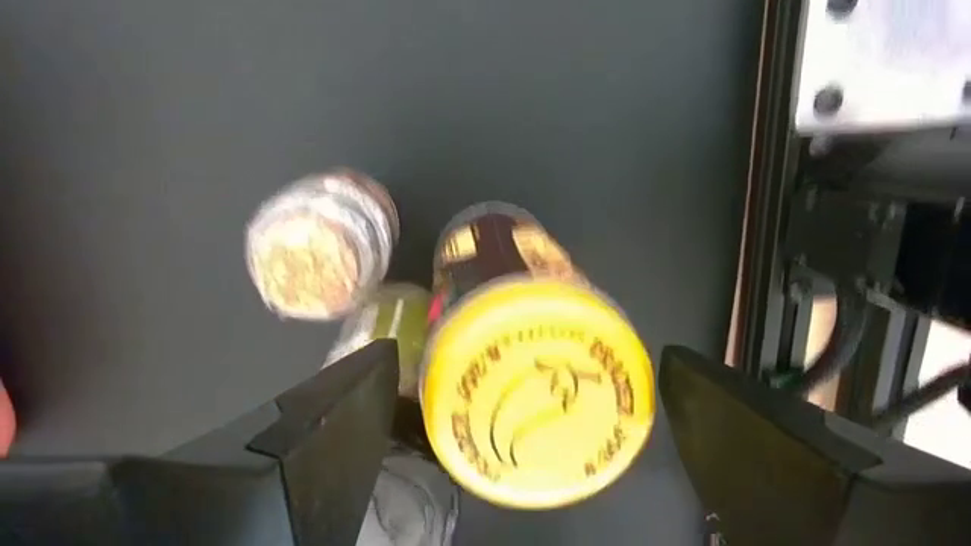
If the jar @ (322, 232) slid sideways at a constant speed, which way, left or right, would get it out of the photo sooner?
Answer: left
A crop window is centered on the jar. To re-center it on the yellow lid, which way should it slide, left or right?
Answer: right
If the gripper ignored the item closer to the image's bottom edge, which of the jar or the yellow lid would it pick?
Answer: the jar
